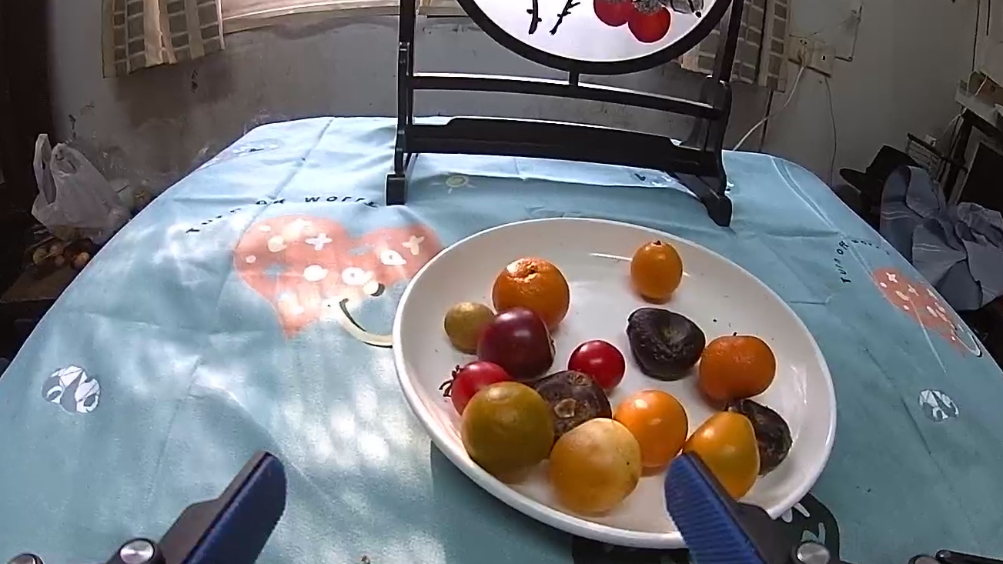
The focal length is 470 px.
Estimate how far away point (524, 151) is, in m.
0.472
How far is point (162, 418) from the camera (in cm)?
20.9
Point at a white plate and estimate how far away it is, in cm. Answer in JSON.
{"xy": [719, 295], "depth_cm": 30.9}
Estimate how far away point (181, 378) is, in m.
0.231
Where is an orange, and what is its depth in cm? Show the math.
Pixel: (535, 285)
Opposite edges: (497, 277), (569, 302)
Span in pixels = √((569 − 497)² + (302 − 277)²) = 76 px
Actual span ≈ 4.4 cm
Depth = focal length × actual span ÷ span in pixels = 470 × 4.4 ÷ 76 = 27.2 cm
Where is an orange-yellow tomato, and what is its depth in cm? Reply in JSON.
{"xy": [655, 416], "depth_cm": 19.4}
